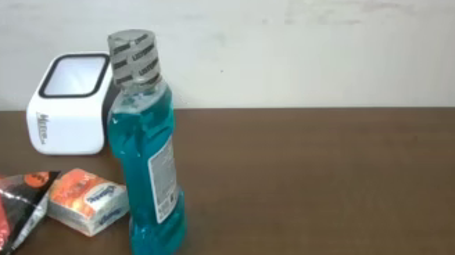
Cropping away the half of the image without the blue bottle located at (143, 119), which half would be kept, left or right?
Left.
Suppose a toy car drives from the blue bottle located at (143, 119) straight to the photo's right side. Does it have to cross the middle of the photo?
Yes.
